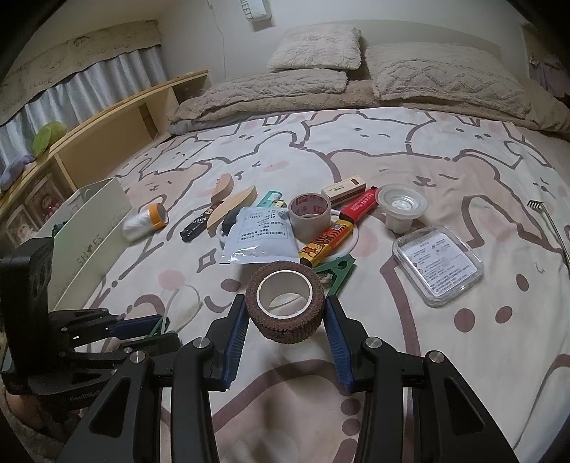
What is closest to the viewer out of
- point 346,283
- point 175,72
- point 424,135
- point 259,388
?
point 259,388

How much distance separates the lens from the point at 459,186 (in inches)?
9.04

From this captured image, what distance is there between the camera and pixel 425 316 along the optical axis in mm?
135

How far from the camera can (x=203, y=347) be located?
0.240 feet

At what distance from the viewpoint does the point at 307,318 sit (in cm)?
10.0

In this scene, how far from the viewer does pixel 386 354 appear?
2.68 inches

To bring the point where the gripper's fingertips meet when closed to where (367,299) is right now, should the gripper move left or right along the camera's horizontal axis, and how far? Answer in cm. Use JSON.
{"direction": "right", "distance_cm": 6.2}

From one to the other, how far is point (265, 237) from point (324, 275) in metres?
0.060

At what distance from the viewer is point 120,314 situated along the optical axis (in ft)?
0.673

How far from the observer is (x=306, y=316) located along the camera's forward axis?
0.101m

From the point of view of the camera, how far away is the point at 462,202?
0.206m

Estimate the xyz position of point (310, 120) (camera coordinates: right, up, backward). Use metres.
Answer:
(0.064, 0.335, -0.525)

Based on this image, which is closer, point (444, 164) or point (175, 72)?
point (444, 164)

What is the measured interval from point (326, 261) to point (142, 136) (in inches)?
52.44

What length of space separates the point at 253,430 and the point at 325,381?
5.9cm

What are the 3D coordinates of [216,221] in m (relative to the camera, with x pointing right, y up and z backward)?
(-0.089, 0.030, -0.268)

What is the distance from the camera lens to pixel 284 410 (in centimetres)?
11.2

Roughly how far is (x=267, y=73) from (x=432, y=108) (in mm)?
663

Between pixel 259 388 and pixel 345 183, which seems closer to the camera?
pixel 259 388

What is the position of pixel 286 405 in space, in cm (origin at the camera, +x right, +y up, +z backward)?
(0.0, -10.4, -11.5)

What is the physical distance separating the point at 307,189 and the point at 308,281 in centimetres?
20.8

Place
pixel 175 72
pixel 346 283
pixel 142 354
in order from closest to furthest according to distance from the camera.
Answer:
pixel 142 354
pixel 346 283
pixel 175 72

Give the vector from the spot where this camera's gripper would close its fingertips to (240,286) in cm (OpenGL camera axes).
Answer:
(-4.5, -0.2, -7.0)

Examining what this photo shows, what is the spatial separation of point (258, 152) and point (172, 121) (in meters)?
0.767

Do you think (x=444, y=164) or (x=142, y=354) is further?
(x=444, y=164)

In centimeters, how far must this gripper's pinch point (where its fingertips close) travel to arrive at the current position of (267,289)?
1.8

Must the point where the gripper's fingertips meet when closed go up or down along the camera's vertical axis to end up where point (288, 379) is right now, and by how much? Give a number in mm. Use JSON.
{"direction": "down", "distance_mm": 54}
